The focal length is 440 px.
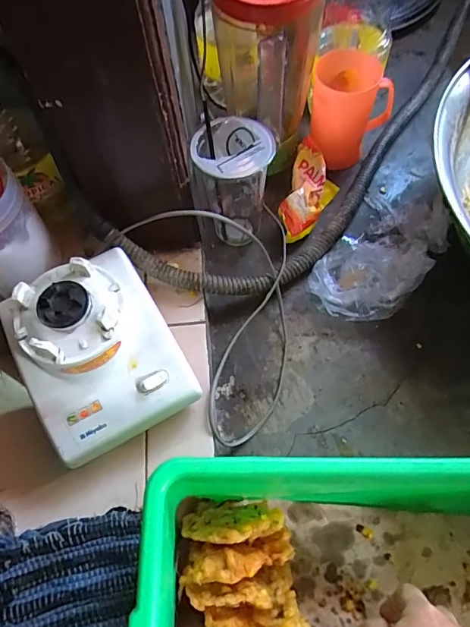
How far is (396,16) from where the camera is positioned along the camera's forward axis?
73.5 centimetres

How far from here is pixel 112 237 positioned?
0.504 metres

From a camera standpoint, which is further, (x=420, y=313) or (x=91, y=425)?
(x=420, y=313)

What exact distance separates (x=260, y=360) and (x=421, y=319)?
0.206 metres

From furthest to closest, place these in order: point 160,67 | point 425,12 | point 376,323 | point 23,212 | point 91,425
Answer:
point 425,12 > point 376,323 > point 23,212 > point 91,425 > point 160,67

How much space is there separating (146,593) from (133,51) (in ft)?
1.910

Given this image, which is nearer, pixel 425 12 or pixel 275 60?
pixel 275 60

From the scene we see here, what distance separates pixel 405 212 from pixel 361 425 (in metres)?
0.278

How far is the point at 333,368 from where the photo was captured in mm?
522

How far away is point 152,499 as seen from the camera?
12.50 inches

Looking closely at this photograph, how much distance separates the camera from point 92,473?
453 mm

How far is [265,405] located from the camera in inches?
19.96

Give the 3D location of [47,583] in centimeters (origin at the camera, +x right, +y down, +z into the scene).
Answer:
(-17.4, 25.0, 40.7)

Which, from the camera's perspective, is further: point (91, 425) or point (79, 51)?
point (79, 51)

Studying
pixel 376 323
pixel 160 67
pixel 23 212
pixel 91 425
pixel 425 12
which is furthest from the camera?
pixel 425 12

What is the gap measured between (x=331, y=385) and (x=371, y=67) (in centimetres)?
43.0

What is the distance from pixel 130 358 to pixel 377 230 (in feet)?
1.220

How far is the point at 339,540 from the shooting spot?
42.4cm

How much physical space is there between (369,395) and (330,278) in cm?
15.3

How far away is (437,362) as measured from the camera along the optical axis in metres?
0.523

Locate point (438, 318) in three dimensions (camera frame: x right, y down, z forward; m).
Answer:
(0.251, 0.006, 0.541)

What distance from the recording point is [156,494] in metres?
0.319

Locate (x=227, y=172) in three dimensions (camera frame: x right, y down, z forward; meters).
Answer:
(-0.008, -0.149, 0.464)
